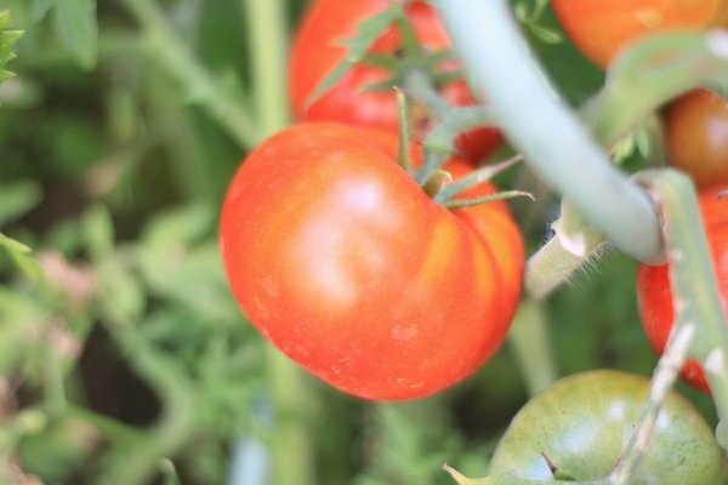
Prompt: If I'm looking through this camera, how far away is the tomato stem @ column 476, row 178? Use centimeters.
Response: Close to 40.9cm.

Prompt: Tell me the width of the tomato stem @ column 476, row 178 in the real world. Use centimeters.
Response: That'd be about 0.3cm.

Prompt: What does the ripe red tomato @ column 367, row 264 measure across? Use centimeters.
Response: I'd estimate 7.2cm.

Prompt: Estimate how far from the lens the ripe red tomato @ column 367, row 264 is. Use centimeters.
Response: 39.5cm, roughly.

